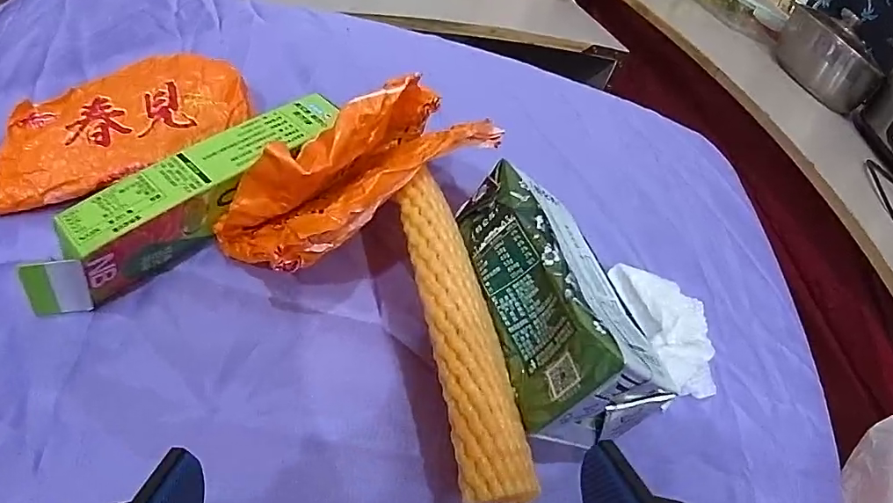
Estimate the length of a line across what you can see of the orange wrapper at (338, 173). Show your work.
True size ≈ 10.8 cm
Edges: (222, 248), (432, 114)
Size in pixels = √((432 - 222)² + (248 - 114)²) = 249 px
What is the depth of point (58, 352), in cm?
18.8
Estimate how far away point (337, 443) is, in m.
0.196
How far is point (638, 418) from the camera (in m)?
0.187
